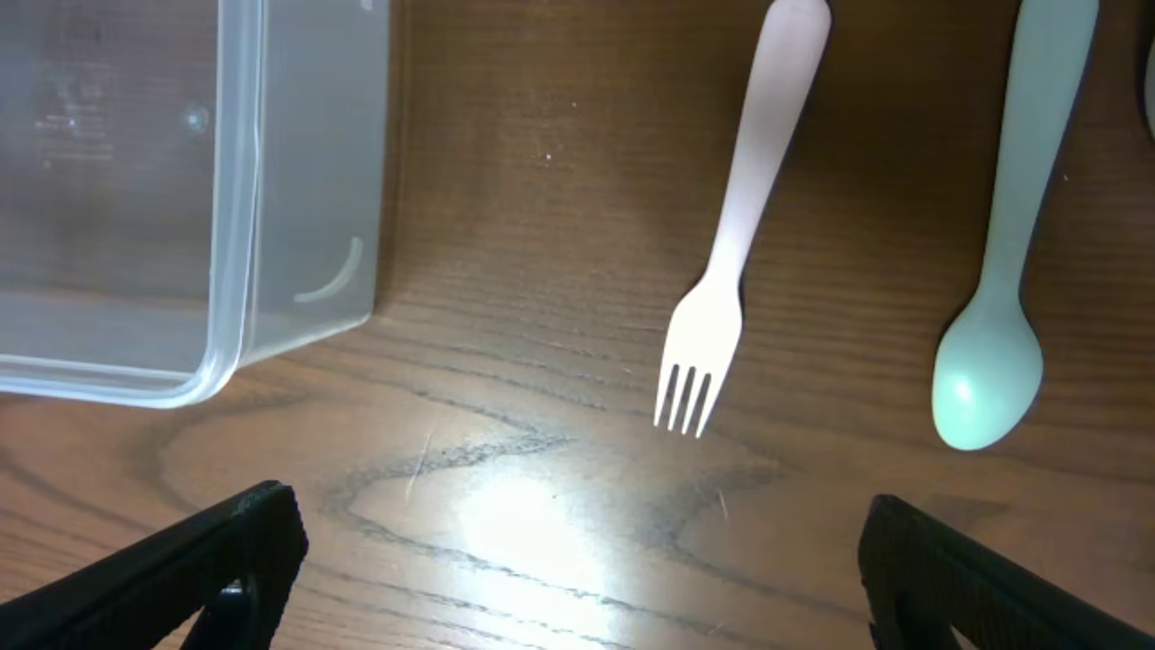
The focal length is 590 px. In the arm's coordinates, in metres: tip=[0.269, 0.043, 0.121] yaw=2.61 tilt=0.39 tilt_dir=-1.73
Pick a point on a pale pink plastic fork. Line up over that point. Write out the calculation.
Pale pink plastic fork: pixel (704, 333)
Where the gripper would land: (624, 389)
Error right in the image ≈ 0.030 m
Error up in the image ≈ 0.022 m
Image right, in the arm's axes = (cos(yaw), sin(yaw)) = (cos(2.61), sin(2.61)) = (-0.862, 0.507)
Image up, in the arm's axes = (-sin(yaw), cos(yaw)) = (-0.507, -0.862)
Move = error right * image right + error up * image up = 0.030 * (-0.862, 0.507) + 0.022 * (-0.507, -0.862) = (-0.037, -0.004) m
New position = tip + move = (0.269, 0.043) + (-0.037, -0.004) = (0.232, 0.039) m
Distance to move = sqrt((-0.037)^2 + (-0.004)^2) = 0.037 m
Lined up already (within 0.02 m)? 0.037 >= 0.02, so no
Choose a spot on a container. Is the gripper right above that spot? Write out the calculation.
Container: pixel (194, 107)
Where the gripper would land: (624, 389)
Error right in the image ≈ -0.178 m
Error up in the image ≈ 0.112 m
Image right, in the arm's axes = (cos(yaw), sin(yaw)) = (cos(2.61), sin(2.61)) = (-0.862, 0.507)
Image up, in the arm's axes = (-sin(yaw), cos(yaw)) = (-0.507, -0.862)
Move = error right * image right + error up * image up = -0.178 * (-0.862, 0.507) + 0.112 * (-0.507, -0.862) = (0.097, -0.187) m
New position = tip + move = (0.269, 0.043) + (0.097, -0.187) = (0.366, -0.144) m
Distance to move = sqrt(0.097^2 + (-0.187)^2) = 0.211 m
Lined up (within 0.02 m)? 0.211 >= 0.02, so no
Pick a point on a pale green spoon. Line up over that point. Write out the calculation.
Pale green spoon: pixel (988, 363)
Where the gripper would land: (624, 389)
Error right in the image ≈ 0.125 m
Error up in the image ≈ 0.014 m
Image right, in the arm's axes = (cos(yaw), sin(yaw)) = (cos(2.61), sin(2.61)) = (-0.862, 0.507)
Image up, in the arm's axes = (-sin(yaw), cos(yaw)) = (-0.507, -0.862)
Move = error right * image right + error up * image up = 0.125 * (-0.862, 0.507) + 0.014 * (-0.507, -0.862) = (-0.115, 0.051) m
New position = tip + move = (0.269, 0.043) + (-0.115, 0.051) = (0.154, 0.094) m
Distance to move = sqrt((-0.115)^2 + 0.051^2) = 0.126 m
Lined up already (within 0.02 m)? 0.126 >= 0.02, so no
